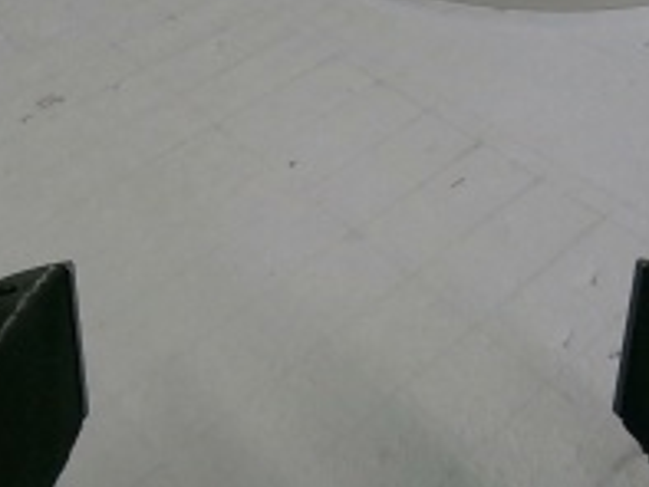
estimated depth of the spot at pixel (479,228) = 0.180 metres
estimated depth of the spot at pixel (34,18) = 0.255 metres
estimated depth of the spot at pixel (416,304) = 0.165 metres
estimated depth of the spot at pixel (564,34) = 0.234 metres
